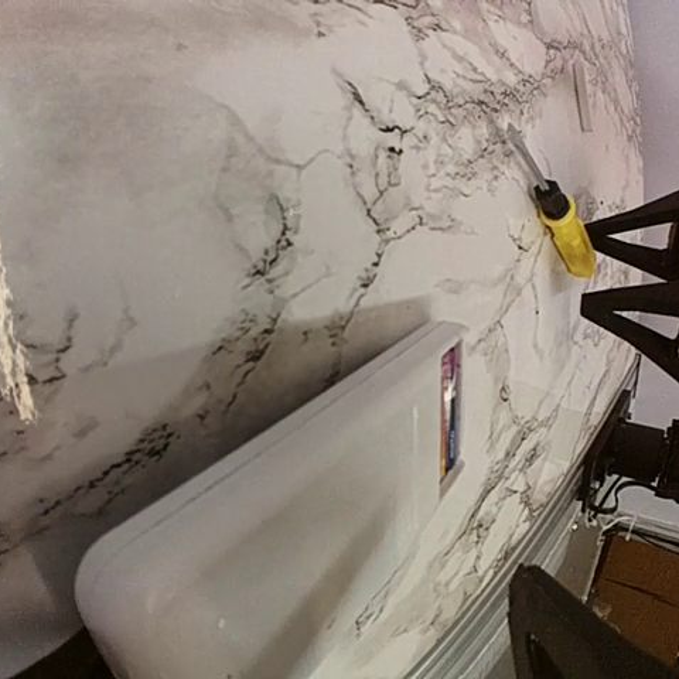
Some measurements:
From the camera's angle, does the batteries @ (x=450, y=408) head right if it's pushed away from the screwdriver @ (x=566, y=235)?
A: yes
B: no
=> B
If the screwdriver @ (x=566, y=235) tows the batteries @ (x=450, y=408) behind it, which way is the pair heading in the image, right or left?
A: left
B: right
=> B
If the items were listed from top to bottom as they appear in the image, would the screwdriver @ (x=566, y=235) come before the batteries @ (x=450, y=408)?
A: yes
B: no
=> A
